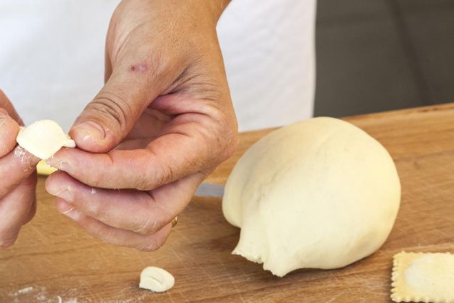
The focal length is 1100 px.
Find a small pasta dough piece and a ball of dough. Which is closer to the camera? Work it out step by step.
Small pasta dough piece: at (43, 139), depth: about 52.8 cm
Ball of dough: at (312, 196), depth: about 64.6 cm
Comparison: 52.8 < 64.6
Answer: small pasta dough piece
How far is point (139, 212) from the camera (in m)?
0.580
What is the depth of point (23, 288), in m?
0.678
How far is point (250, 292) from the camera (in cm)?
65.1
